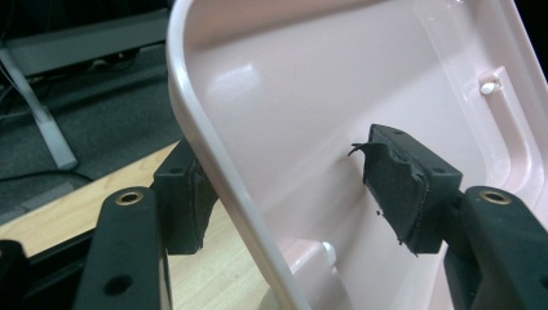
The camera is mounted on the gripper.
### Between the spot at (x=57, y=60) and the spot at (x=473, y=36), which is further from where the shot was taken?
the spot at (x=57, y=60)

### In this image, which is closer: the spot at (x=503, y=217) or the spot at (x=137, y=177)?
the spot at (x=503, y=217)

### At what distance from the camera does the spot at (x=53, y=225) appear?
~26.7 cm

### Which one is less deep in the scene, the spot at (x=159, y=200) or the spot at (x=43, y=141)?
the spot at (x=159, y=200)

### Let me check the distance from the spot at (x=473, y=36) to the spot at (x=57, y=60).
~159.4 cm

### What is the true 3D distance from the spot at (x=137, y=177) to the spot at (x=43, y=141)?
~134.2 cm

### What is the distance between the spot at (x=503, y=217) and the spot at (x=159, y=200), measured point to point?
~8.7 cm

